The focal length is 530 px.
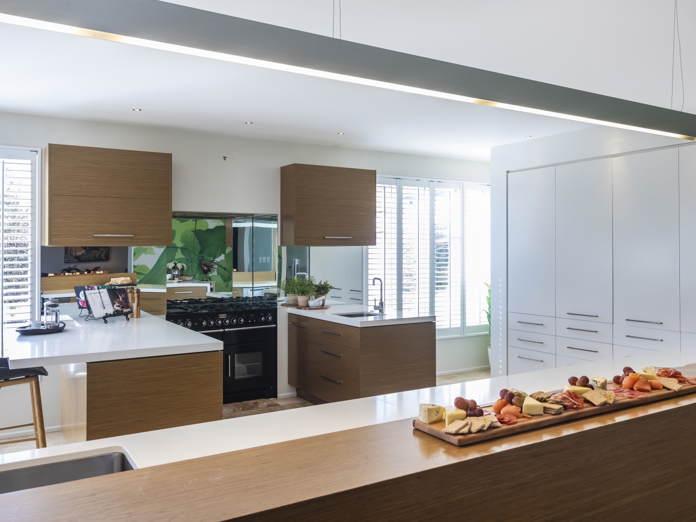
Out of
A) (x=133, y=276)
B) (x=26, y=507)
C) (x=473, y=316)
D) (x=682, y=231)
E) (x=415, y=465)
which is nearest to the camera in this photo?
(x=26, y=507)

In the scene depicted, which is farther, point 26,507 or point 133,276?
point 133,276

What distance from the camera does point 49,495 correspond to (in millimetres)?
1159

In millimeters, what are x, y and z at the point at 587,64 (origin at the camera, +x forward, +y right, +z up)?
(3153, 1424, 1170)

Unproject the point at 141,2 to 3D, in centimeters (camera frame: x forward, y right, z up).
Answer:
(134, -51, 64)

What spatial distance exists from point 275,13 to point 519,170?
3525 millimetres

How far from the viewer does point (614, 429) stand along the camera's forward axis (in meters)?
1.68

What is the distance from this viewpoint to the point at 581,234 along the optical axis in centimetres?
473

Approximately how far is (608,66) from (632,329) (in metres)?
2.21

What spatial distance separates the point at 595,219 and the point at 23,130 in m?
4.86

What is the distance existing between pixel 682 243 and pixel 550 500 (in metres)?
3.21

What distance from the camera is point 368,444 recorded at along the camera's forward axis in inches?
58.9

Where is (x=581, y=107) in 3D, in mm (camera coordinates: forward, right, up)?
(2097, 923, 606)

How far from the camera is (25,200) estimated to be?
4.47 m

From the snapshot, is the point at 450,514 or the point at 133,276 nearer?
the point at 450,514

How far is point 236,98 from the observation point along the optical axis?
3.91 meters

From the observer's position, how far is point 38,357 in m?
2.67

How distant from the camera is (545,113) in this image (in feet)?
6.82

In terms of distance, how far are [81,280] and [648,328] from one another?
15.5 feet

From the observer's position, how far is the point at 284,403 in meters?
5.19

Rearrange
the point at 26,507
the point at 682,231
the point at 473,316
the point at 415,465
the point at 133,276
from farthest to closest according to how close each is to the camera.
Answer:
the point at 473,316 → the point at 133,276 → the point at 682,231 → the point at 415,465 → the point at 26,507

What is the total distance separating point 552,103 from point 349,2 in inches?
39.8
